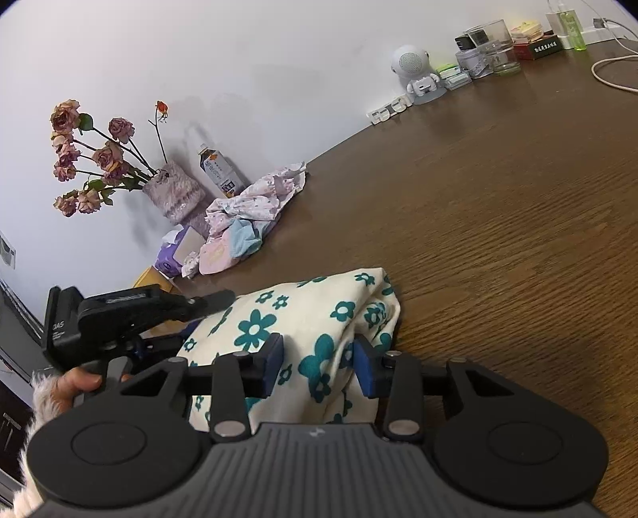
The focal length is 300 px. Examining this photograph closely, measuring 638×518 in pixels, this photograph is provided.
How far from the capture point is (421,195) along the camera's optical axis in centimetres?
28.9

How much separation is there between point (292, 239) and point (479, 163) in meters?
0.26

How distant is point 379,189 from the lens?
358 millimetres

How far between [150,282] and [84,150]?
52.4 centimetres

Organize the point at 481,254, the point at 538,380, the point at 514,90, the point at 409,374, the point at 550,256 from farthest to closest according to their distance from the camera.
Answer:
the point at 514,90 → the point at 481,254 → the point at 550,256 → the point at 538,380 → the point at 409,374

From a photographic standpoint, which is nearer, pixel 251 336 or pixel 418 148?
pixel 251 336

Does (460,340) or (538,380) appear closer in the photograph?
(538,380)

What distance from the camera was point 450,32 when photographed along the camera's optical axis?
1.516ft

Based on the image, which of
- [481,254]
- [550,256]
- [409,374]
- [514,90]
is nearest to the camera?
[409,374]

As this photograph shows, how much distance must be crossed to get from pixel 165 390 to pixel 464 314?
0.16 meters

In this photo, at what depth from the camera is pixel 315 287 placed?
0.549 ft

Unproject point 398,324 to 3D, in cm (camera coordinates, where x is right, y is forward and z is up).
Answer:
(5.4, 19.5, -3.7)

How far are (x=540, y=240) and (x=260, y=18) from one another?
71.2cm

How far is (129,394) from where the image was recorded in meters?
0.07

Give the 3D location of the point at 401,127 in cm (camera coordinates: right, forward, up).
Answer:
(15.4, 49.3, 26.3)

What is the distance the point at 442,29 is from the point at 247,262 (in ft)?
2.14

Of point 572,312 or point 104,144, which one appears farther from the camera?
point 104,144

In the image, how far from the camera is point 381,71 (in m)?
0.56

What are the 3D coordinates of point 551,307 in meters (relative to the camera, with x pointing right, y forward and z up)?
(0.129, 0.127, -0.021)

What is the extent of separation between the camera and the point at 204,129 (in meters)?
0.70

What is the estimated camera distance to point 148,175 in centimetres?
69.4

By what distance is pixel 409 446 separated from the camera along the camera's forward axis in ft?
0.17

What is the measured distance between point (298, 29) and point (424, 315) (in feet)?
2.20
